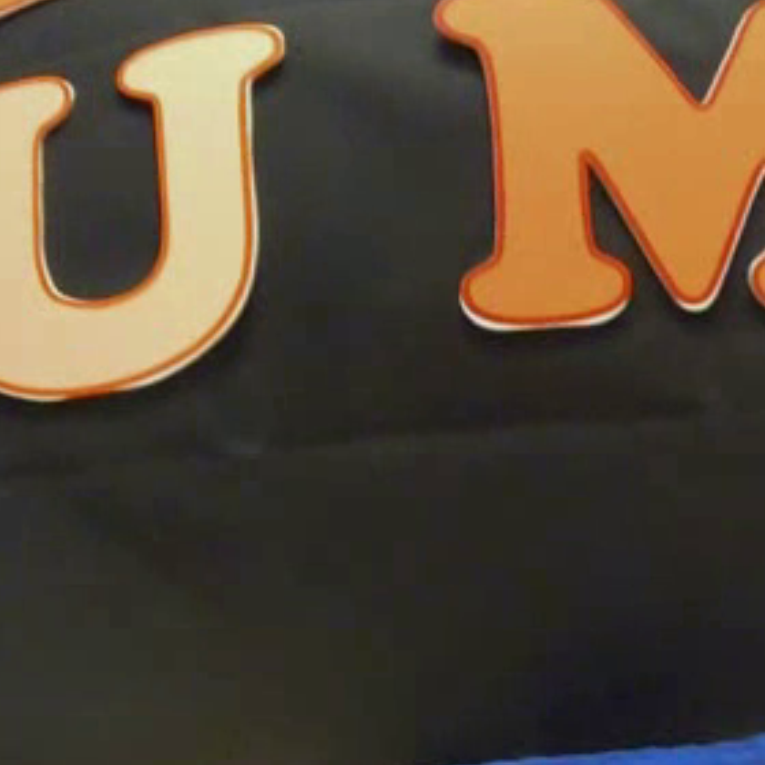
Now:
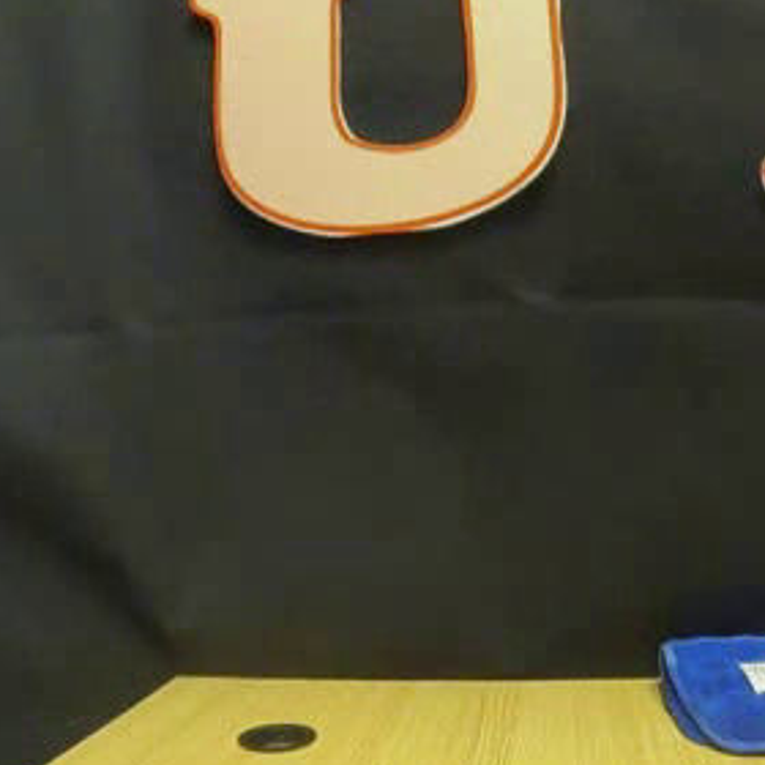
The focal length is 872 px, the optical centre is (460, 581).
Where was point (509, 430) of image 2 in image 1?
[230, 579]
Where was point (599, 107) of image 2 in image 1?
[296, 238]
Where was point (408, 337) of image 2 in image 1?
[123, 494]
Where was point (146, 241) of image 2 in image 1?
out of view
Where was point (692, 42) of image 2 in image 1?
[392, 152]
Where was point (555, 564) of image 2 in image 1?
[295, 705]
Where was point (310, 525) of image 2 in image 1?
[57, 683]
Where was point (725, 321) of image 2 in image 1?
[431, 453]
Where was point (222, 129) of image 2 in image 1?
out of view
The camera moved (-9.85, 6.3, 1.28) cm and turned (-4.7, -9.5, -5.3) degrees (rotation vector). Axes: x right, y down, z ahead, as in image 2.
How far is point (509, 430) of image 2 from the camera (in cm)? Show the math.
Match in image 1: (230, 579)
Lens distortion: too large to triangulate
Estimated depth ~ 64.5 cm
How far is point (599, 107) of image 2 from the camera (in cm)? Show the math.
Match in image 1: (296, 238)
Lens distortion: too large to triangulate
Estimated depth ~ 54.6 cm
